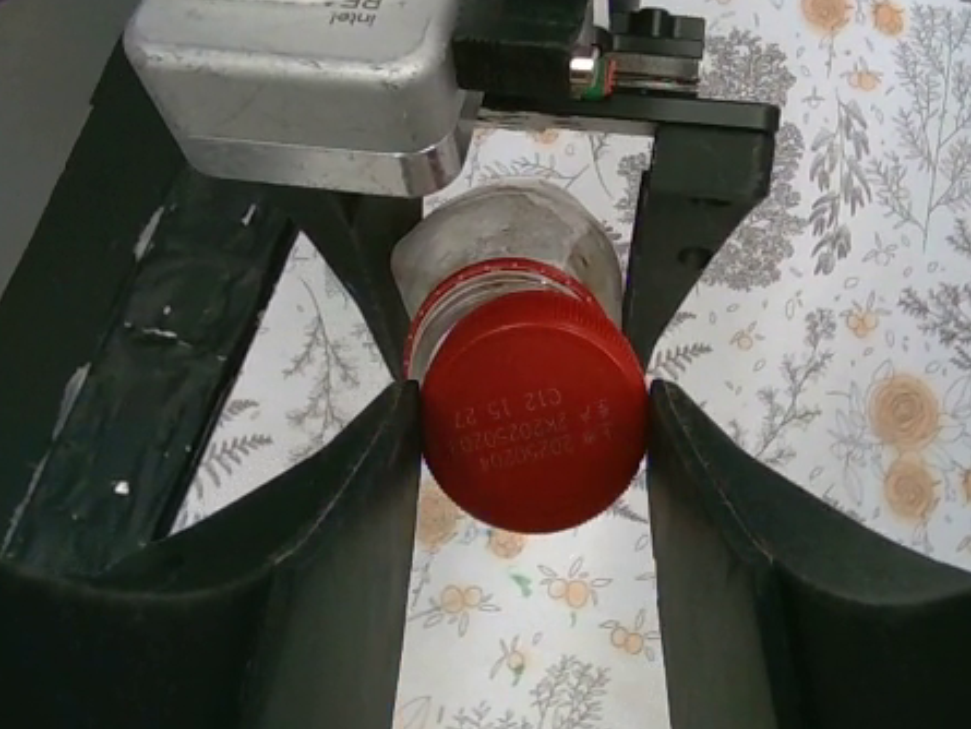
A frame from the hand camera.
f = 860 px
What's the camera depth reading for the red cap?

13.9 centimeters

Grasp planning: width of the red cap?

3.7 centimeters

